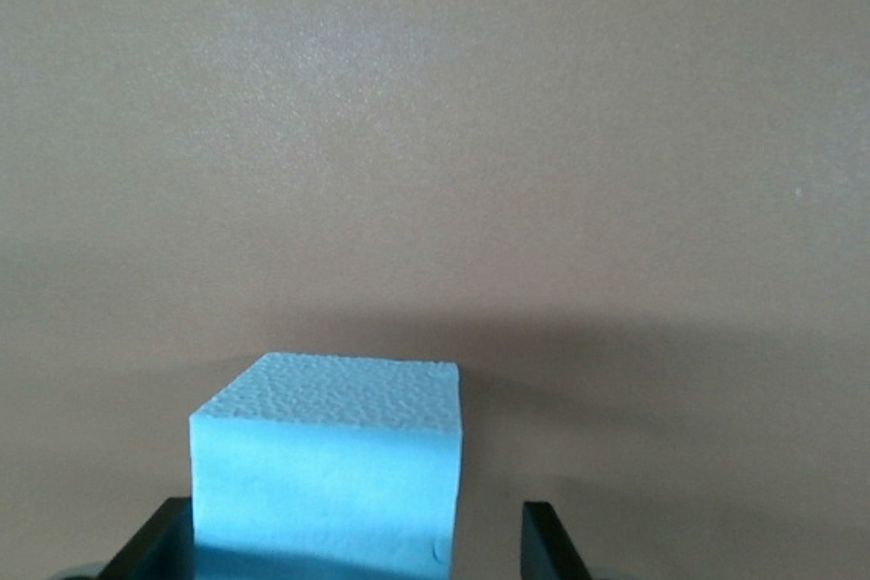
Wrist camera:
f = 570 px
### from the fingertips, is the light blue block @ (x=327, y=496) under 6 centimetres away
Format: JSON
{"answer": true}

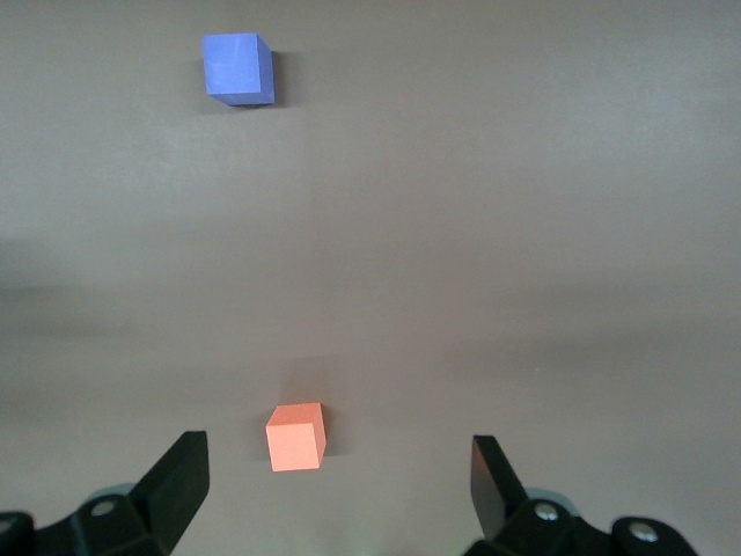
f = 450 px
### from the fingertips, is the orange block @ (x=295, y=437) under 80 centimetres away
Format: JSON
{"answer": true}

